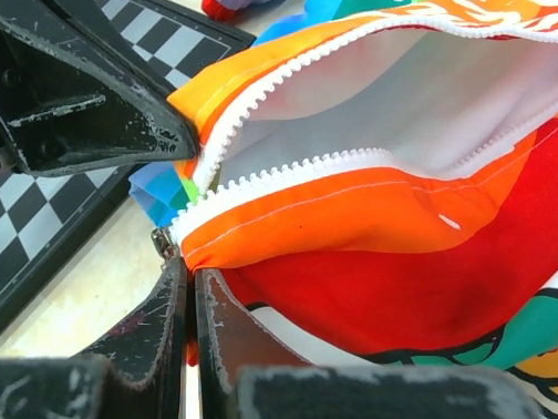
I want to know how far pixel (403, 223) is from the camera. The camera is 178 mm from pixel (403, 223).
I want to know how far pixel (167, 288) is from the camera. The camera is 113 mm from pixel (167, 288).
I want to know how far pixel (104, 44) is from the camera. The camera is 153 mm from pixel (104, 44).
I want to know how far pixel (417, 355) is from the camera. The camera is 187 mm from pixel (417, 355).
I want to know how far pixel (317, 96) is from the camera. The camera is 170 mm from pixel (317, 96).
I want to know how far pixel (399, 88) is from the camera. The camera is 198 mm from pixel (399, 88).
